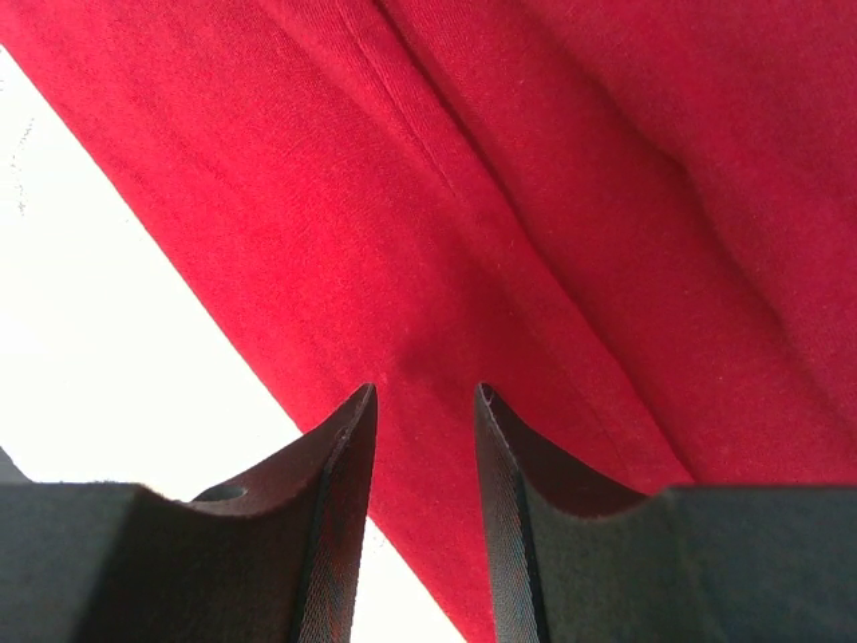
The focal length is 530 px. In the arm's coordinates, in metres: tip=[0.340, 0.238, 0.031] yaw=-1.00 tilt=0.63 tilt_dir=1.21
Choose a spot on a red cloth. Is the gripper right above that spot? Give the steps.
Red cloth: at (536, 201)
Spot straight below the gripper: (441, 375)
Gap right in the picture ≈ 0.026 m
Gap up in the picture ≈ 0.053 m
Picture right, in the arm's axes = (cos(yaw), sin(yaw)) = (cos(-1.00), sin(-1.00)) = (0.540, -0.841)
Picture up, in the arm's axes = (-sin(yaw), cos(yaw)) = (0.841, 0.540)
Move = gap right * picture right + gap up * picture up = 0.026 * (0.540, -0.841) + 0.053 * (0.841, 0.540) = (0.059, 0.007) m
Target = tip + move = (0.340, 0.238) + (0.059, 0.007) = (0.399, 0.245) m
Length of the move = sqrt(0.059^2 + 0.007^2) = 0.059 m
Lined up (within 0.02 m)? 0.059 >= 0.02, so no
